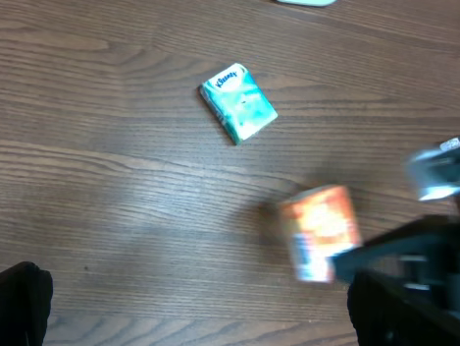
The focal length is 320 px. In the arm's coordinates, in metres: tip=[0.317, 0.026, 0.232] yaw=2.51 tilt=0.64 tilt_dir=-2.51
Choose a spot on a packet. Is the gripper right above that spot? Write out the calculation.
Packet: pixel (320, 231)
Where the gripper would land: (144, 236)
Offset right in the image ≈ 0.146 m
Offset up in the image ≈ 0.009 m
Image right, in the arm's axes = (cos(yaw), sin(yaw)) = (cos(2.51), sin(2.51)) = (-0.807, 0.590)
Image up, in the arm's axes = (-sin(yaw), cos(yaw)) = (-0.590, -0.807)
Move = offset right × image right + offset up × image up = 0.146 × (-0.807, 0.590) + 0.009 × (-0.590, -0.807) = (-0.123, 0.079) m
New position = tip + move = (0.317, 0.026) + (-0.123, 0.079) = (0.194, 0.105) m
Distance to move = √((-0.123)² + 0.079²) = 0.146 m
Lined up (within 0.02 m)? 0.146 ≥ 0.02, so no
